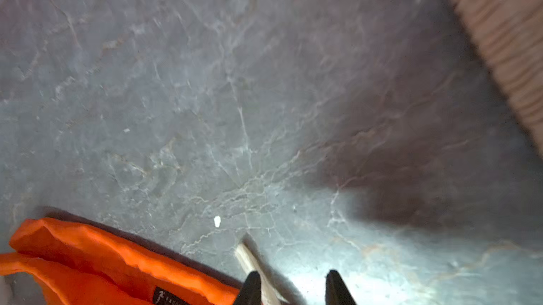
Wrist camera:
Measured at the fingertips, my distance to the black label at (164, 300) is 13.7 cm.
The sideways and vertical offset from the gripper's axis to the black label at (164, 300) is 9.2 cm to the left and 8.7 cm down.
